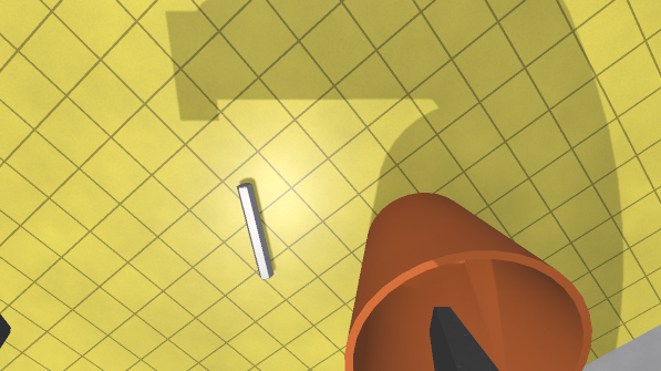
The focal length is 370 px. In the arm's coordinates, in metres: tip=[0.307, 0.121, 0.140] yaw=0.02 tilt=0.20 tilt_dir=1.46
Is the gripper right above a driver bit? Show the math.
Driver bit: pixel (255, 229)
Going straight down, the gripper lands at: (281, 181)
Offset right in the image ≈ -0.014 m
Offset up in the image ≈ -0.025 m
Image right, in the arm's axes = (cos(yaw), sin(yaw)) = (cos(0.02), sin(0.02)) = (1.000, 0.020)
Image up, in the arm's axes = (-sin(yaw), cos(yaw)) = (-0.020, 1.000)
Move = offset right × image right + offset up × image up = -0.014 × (1.000, 0.020) + (-0.025) × (-0.020, 1.000) = (-0.013, -0.025) m
Goal = tip + move = (0.307, 0.121) + (-0.013, -0.025) = (0.294, 0.096) m
Distance to move = √((-0.013)² + (-0.025)²) = 0.028 m
Lined up (within 0.02 m)? 0.028 ≥ 0.02, so no
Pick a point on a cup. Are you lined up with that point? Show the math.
Cup: pixel (481, 292)
Going straight down, the gripper lands at: (281, 181)
Offset right in the image ≈ 0.103 m
Offset up in the image ≈ -0.051 m
Image right, in the arm's axes = (cos(yaw), sin(yaw)) = (cos(0.02), sin(0.02)) = (1.000, 0.020)
Image up, in the arm's axes = (-sin(yaw), cos(yaw)) = (-0.020, 1.000)
Move = offset right × image right + offset up × image up = 0.103 × (1.000, 0.020) + (-0.051) × (-0.020, 1.000) = (0.104, -0.049) m
Goal = tip + move = (0.307, 0.121) + (0.104, -0.049) = (0.411, 0.072) m
Distance to move = √(0.104² + (-0.049)²) = 0.115 m
Lined up (within 0.02 m)? 0.115 ≥ 0.02, so no
